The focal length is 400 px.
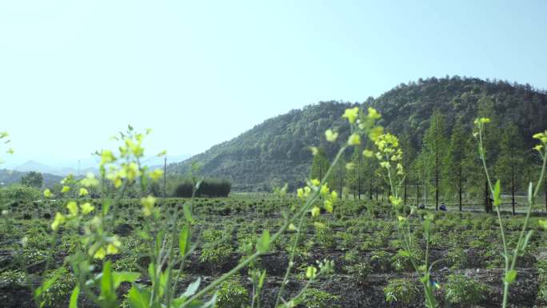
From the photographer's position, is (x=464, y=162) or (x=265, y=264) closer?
(x=265, y=264)

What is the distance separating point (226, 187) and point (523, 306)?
2255 inches

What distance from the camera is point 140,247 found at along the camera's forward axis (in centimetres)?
881

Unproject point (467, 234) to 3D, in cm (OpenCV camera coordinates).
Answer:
(675, 278, 1389)

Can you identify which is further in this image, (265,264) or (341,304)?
(265,264)

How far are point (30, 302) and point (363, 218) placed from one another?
15.9 metres

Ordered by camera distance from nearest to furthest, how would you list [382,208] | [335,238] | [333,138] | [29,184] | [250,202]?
1. [333,138]
2. [29,184]
3. [335,238]
4. [382,208]
5. [250,202]

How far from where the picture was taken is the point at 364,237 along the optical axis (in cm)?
1215

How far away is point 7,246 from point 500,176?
28.6 m

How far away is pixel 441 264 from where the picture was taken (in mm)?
9211

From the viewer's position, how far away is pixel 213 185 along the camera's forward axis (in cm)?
6078

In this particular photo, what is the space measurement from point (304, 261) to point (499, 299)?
146 inches

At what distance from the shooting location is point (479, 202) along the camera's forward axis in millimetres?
44469

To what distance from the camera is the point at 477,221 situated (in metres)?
17.5

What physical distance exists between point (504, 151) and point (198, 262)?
2725 cm

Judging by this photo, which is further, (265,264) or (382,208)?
(382,208)

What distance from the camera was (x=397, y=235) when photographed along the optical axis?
43.8ft

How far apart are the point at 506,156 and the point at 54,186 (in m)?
31.6

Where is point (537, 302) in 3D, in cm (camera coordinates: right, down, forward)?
(439, 246, 665)

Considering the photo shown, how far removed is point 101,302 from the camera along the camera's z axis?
3.90 feet

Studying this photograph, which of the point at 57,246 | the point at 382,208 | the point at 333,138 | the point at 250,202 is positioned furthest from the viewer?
the point at 250,202

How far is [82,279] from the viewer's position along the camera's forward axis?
1.16 m

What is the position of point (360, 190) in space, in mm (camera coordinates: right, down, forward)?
(9427, 3910, 43375)
